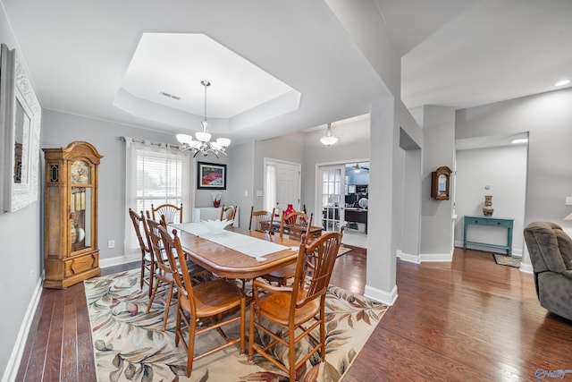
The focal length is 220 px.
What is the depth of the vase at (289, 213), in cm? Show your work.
Endpoints: (290, 203), (287, 224)
Real size: about 40.3 cm
Size in pixels = sqrt((290 - 287)^2 + (224 - 203)^2) = 21 px
Distance = focal length * real size / size in pixels = 220 * 40.3 / 21 = 422.2 cm
